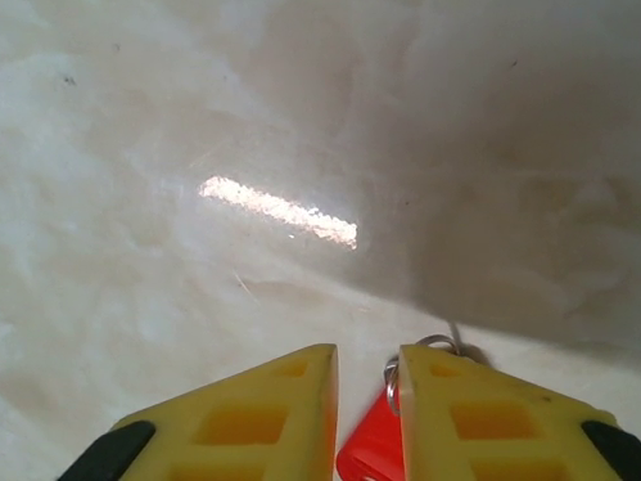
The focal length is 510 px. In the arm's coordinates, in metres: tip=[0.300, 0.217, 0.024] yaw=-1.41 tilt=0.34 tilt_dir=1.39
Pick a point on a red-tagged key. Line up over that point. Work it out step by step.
Red-tagged key: at (370, 455)
Spot straight below the gripper: (392, 320)
Error right in the picture: about -0.005 m
Error up in the picture: about -0.040 m
Picture right, in the arm's axes = (cos(yaw), sin(yaw)) = (cos(-1.41), sin(-1.41)) = (0.160, -0.987)
Picture up, in the arm's axes = (-sin(yaw), cos(yaw)) = (0.987, 0.160)
Move = error right * picture right + error up * picture up = -0.005 * (0.160, -0.987) + (-0.040) * (0.987, 0.160) = (-0.040, -0.001) m
Goal = tip + move = (0.300, 0.217) + (-0.040, -0.001) = (0.260, 0.216) m
Length of the move = sqrt((-0.040)^2 + (-0.001)^2) = 0.040 m
Lined up before the move (within 0.02 m)? 0.040 >= 0.02, so no
